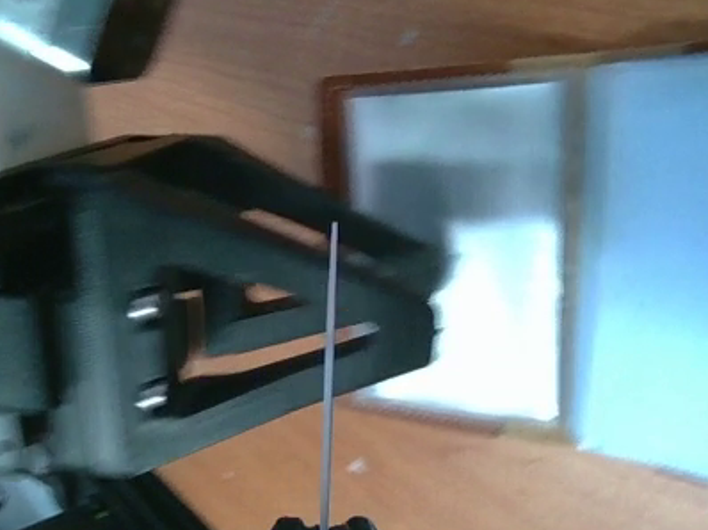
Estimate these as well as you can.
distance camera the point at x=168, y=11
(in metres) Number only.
0.170

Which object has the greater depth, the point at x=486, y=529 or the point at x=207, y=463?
point at x=207, y=463

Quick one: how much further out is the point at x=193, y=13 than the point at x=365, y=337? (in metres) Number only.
0.140

